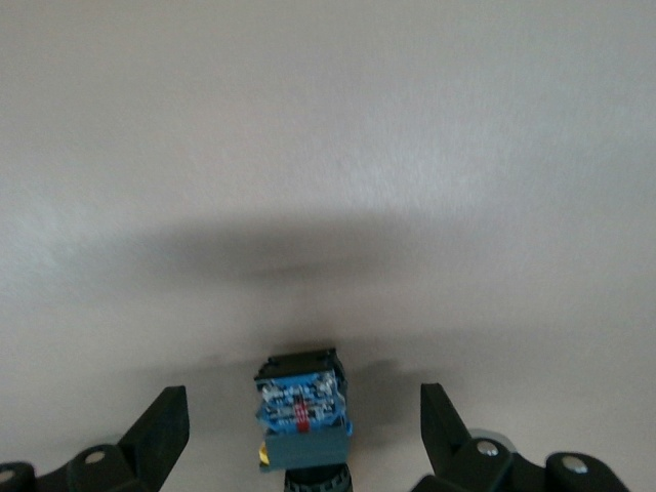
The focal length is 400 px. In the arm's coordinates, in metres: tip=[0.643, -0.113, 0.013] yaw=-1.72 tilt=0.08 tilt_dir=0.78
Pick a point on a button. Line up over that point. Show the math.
Button: pixel (299, 415)
Going straight down, the gripper lands at: (304, 391)
Error right in the picture ≈ 0.000 m
Error up in the picture ≈ -0.005 m
Picture right, in the arm's axes = (cos(yaw), sin(yaw)) = (cos(-1.72), sin(-1.72)) = (-0.149, -0.989)
Picture up, in the arm's axes = (-sin(yaw), cos(yaw)) = (0.989, -0.149)
Move = error right × picture right + error up × picture up = 0.000 × (-0.149, -0.989) + (-0.005) × (0.989, -0.149) = (-0.005, 0.001) m
Goal = tip + move = (0.643, -0.113) + (-0.005, 0.001) = (0.638, -0.112) m
Length of the move = √((-0.005)² + 0.001²) = 0.005 m
Already lined up (within 0.02 m)? 0.005 < 0.02, so yes
